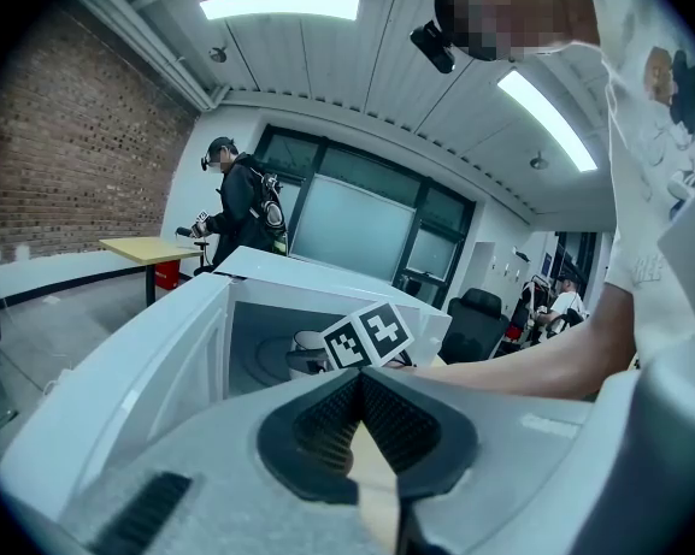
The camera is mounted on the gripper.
### Depth-wise, which is further back, point (493,337) or point (386,278)?
point (386,278)

### Which of point (275,154) and point (489,300) is the camera farther from?
point (275,154)

### Point (359,272) is it farther from camera than point (447,356)? Yes or no?
yes

### Range to point (383,247)? A rough figure will do.
2.6 meters

### How far do you reckon point (447,356) is from point (383,247)? A rough figure will do.
1.7 meters

